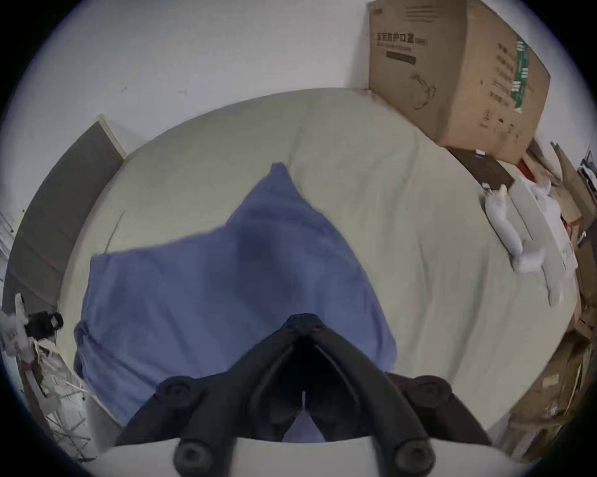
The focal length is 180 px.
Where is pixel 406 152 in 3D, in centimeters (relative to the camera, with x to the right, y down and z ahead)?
(24.2, -19.6, 33.5)

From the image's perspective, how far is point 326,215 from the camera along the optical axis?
10.41 inches

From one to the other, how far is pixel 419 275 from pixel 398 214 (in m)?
0.100

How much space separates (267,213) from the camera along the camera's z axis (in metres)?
0.266

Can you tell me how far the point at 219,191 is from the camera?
1.088ft

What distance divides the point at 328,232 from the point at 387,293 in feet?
0.368

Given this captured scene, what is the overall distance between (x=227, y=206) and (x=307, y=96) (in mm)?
630

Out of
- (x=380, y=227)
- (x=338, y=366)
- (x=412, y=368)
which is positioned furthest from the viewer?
(x=380, y=227)

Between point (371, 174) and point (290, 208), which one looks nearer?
point (290, 208)

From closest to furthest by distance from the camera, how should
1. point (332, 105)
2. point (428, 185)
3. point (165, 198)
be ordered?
point (428, 185) < point (165, 198) < point (332, 105)

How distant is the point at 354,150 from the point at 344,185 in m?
0.117

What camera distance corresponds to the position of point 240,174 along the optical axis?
0.350 meters

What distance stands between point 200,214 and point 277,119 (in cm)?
38.4

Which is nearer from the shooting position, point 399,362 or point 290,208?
point 399,362

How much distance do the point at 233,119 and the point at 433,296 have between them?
2.468ft

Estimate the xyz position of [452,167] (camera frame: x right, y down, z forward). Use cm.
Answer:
(35.6, -16.8, 30.3)

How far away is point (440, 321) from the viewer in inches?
6.47

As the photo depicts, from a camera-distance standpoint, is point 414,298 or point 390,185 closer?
point 414,298

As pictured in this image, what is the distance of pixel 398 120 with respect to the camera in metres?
0.435

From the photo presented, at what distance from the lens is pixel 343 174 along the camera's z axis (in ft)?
1.014

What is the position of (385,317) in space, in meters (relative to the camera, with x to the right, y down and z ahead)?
(0.100, 0.091, 0.182)

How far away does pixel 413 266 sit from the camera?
0.681ft

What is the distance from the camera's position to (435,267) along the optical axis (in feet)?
0.659
